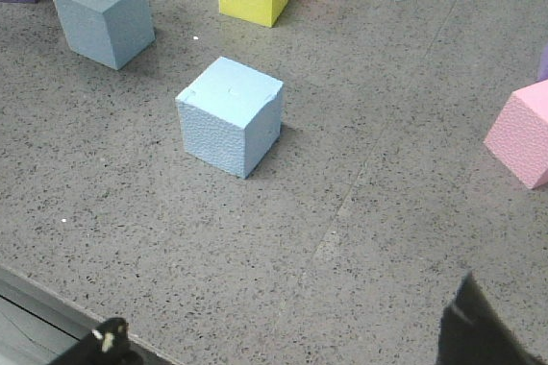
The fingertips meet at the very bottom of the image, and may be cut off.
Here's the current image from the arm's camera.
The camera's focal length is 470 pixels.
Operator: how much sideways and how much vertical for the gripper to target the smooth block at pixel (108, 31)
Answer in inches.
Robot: left 6.1 in, then up 3.1 in
